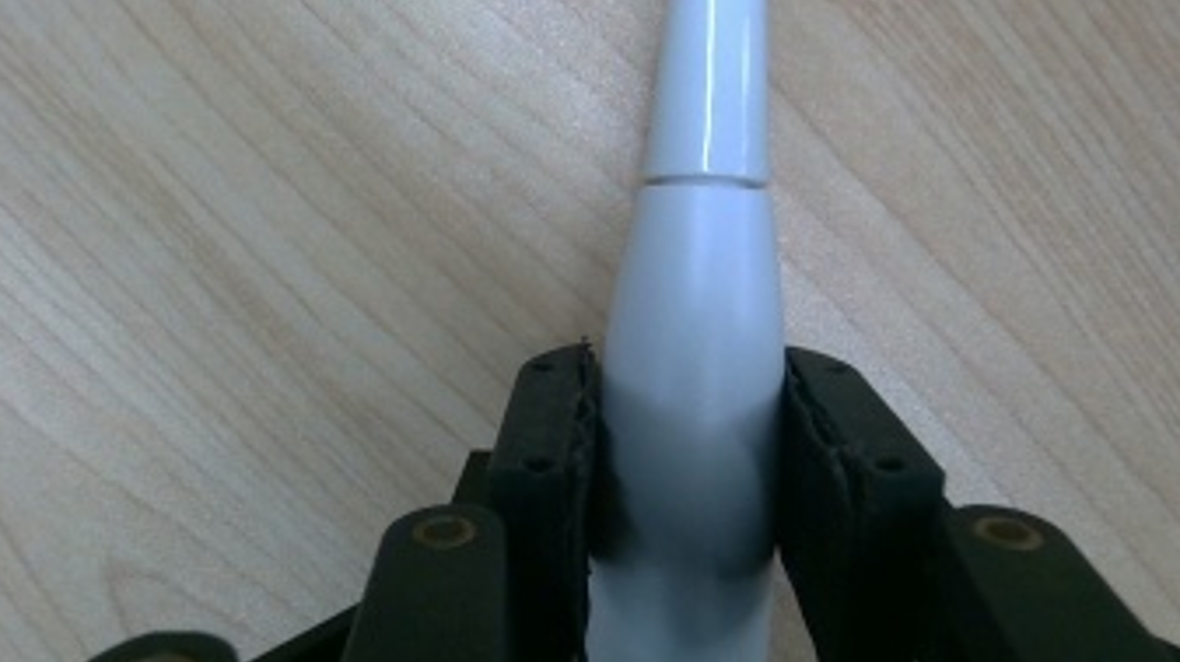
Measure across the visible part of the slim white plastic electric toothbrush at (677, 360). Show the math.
Actual size ≈ 2.0 cm
Edge pixels: (603, 355), (781, 368)
Size in the image = √((781 − 603)² + (368 − 355)²) = 178 px
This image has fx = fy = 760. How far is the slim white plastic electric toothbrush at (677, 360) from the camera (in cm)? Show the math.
Distance = focal length × actual size / size in the image = 760 × 2.0 / 178 = 8.5 cm
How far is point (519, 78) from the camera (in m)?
0.10
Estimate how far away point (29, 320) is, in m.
0.10
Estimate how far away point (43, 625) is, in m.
0.11
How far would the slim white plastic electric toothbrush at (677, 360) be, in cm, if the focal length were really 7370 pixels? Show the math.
Distance = focal length × actual size / size in the image = 7370 × 2.0 / 178 = 82.8 cm
